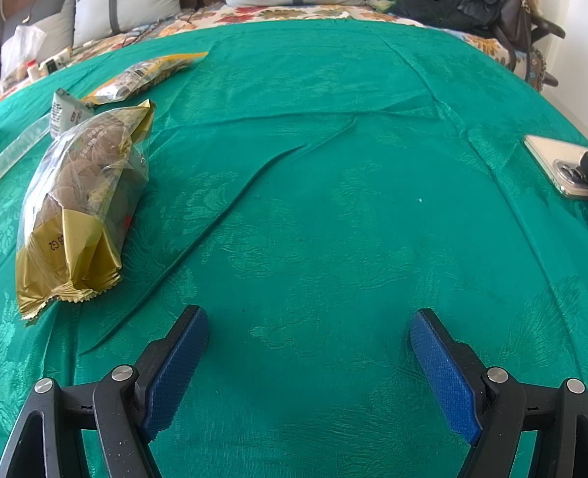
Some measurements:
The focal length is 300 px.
Prompt: Work out which of pixel (363, 22) and pixel (184, 175) is closer to the camera.
Response: pixel (184, 175)

Prompt: hey which is further back, pixel (367, 372) or pixel (340, 468)
Response: pixel (367, 372)

Prompt: Pixel (231, 50) or pixel (99, 103), which one's closer?
Response: pixel (99, 103)

Prompt: how far is it pixel (340, 468) to pixel (367, 372)
[inches] Just the number.
Response: 1.5

Prompt: Report the depth value at pixel (159, 47). [inches] Just the number.
Response: 15.4

